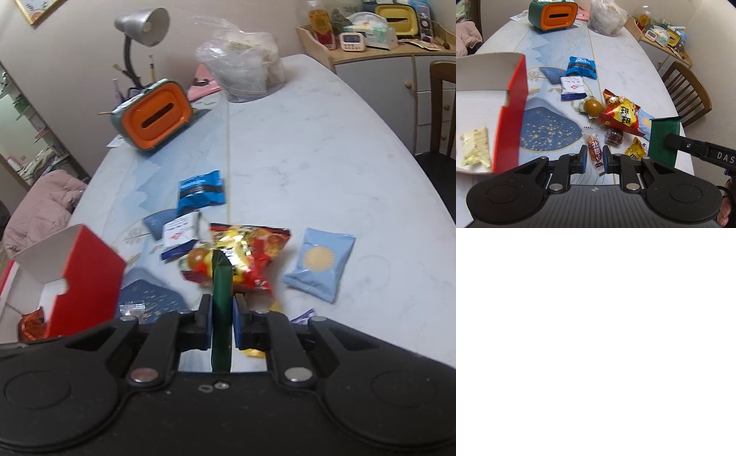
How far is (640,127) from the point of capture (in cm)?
31.0

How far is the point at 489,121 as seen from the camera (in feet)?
0.71

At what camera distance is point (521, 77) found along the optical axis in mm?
204

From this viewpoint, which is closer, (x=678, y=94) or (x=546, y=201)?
(x=546, y=201)

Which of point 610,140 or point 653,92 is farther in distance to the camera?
point 653,92

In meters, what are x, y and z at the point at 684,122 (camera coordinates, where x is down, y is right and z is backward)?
(0.044, 0.698, -0.840)

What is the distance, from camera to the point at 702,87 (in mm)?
667

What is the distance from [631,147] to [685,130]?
3.060 feet

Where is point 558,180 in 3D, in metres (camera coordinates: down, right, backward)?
(0.035, -0.020, -0.064)

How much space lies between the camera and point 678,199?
4.3 cm

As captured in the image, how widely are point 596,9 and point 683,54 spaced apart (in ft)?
2.87

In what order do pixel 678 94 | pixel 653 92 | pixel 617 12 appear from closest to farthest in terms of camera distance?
pixel 653 92
pixel 617 12
pixel 678 94

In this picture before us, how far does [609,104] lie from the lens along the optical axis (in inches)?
11.14

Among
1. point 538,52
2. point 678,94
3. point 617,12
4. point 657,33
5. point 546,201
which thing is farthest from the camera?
point 678,94

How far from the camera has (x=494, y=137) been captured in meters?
0.21

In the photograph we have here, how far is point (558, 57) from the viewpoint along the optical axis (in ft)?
1.26

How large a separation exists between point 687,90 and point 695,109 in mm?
153

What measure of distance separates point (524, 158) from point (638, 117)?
11.33 inches

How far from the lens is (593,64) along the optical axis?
38.1 centimetres

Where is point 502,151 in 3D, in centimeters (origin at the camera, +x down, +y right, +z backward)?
(4.3, -11.6, -13.3)

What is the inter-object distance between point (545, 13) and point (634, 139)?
54.3 cm

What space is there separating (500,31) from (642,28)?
86.4 centimetres

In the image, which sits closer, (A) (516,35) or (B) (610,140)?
(B) (610,140)
